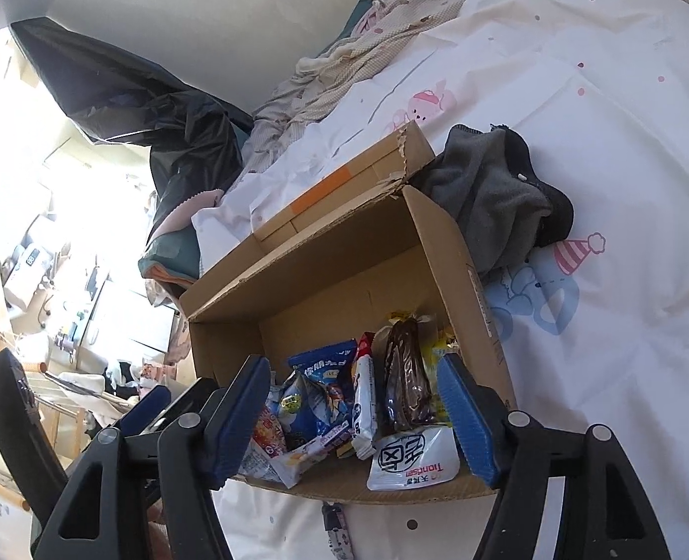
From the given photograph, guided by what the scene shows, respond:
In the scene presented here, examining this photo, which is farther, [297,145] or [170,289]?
[297,145]

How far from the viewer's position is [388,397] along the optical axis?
218mm

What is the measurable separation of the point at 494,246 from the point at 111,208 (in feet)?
11.13

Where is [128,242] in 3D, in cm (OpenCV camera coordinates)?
(-213.2, -37.0, 245.4)

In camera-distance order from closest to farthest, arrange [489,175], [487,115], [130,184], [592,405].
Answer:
[592,405], [489,175], [487,115], [130,184]

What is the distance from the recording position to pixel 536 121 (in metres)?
0.26

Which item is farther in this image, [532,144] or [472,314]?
[532,144]

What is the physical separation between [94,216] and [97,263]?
51.9cm

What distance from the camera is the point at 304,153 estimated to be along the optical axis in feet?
2.29

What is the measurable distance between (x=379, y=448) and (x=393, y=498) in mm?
47

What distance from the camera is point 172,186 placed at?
0.71 meters

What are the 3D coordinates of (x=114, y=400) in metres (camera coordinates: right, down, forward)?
(-1.131, 0.587, 1.101)

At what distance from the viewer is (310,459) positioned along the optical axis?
0.715ft

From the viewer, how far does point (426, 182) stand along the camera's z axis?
27.9 cm

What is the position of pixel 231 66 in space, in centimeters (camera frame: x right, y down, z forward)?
(-60.6, -112.3, 124.7)

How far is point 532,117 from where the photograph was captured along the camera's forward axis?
266 mm

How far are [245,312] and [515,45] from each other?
1.850 ft

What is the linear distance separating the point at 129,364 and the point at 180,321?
2.201ft

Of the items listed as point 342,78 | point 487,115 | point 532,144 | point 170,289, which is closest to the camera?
point 532,144

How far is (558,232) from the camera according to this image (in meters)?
0.21

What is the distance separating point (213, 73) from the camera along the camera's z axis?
125.4 cm

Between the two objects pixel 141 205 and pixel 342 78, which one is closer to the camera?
pixel 342 78

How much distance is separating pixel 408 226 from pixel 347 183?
165 mm
